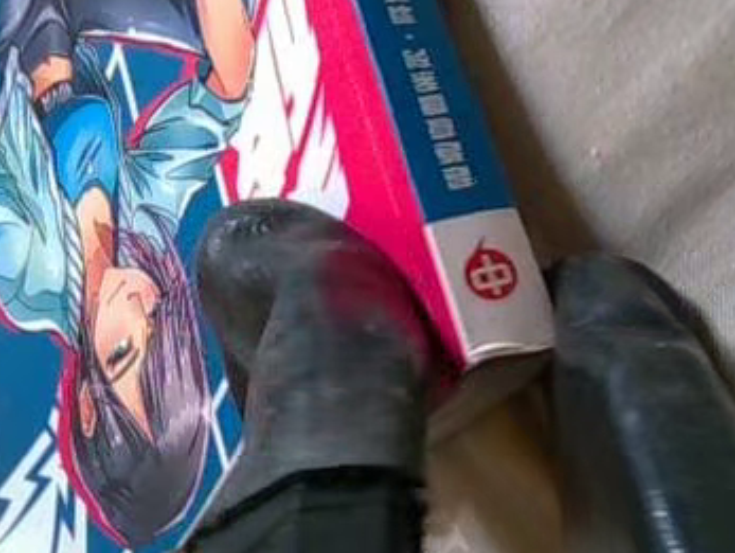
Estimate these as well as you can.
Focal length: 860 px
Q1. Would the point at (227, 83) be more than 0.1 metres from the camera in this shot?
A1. Yep

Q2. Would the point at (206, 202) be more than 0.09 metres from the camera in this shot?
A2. Yep

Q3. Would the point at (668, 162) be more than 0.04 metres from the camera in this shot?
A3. Yep

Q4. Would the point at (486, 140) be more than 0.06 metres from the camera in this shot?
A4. Yep

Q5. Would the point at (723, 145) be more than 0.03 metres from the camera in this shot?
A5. Yep

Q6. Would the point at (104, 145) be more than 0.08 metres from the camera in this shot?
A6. Yep

